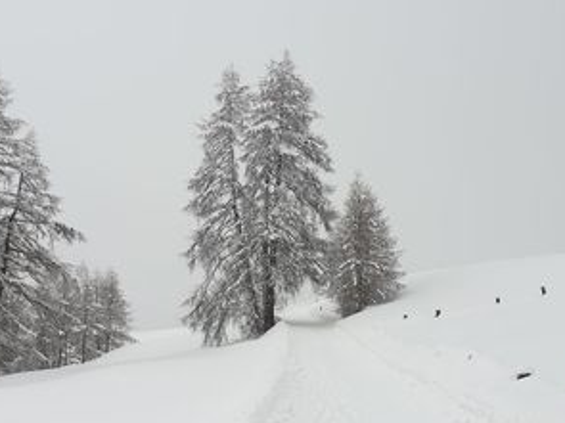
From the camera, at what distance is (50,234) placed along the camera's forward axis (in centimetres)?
2715

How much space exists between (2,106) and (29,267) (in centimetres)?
689

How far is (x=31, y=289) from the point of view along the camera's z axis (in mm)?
26083

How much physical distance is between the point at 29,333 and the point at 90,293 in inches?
1050

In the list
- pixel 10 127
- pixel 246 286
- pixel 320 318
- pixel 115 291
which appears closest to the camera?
pixel 10 127

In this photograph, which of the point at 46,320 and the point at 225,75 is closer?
the point at 46,320

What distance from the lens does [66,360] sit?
49740mm

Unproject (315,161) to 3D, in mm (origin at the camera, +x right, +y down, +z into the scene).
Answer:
(1666, -2568, 32322)

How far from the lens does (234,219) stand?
30.6 m

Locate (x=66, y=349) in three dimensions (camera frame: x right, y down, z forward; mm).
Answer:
(-17349, 11040, 49184)

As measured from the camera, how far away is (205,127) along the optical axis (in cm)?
3253

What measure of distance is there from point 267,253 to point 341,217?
816 cm

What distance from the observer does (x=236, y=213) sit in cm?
3054

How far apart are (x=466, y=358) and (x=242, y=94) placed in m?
20.1

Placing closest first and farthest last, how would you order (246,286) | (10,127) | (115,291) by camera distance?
(10,127) < (246,286) < (115,291)

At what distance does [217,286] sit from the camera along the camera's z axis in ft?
99.3

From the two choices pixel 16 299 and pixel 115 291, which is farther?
pixel 115 291

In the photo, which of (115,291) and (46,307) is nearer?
(46,307)

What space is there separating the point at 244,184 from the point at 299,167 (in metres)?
2.92

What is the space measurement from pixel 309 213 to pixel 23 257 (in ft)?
44.7

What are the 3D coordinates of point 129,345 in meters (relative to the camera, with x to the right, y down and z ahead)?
(-12.78, 11.17, 51.26)

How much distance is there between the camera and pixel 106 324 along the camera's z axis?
53.9 m

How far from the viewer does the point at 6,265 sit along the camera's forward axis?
26.2 metres
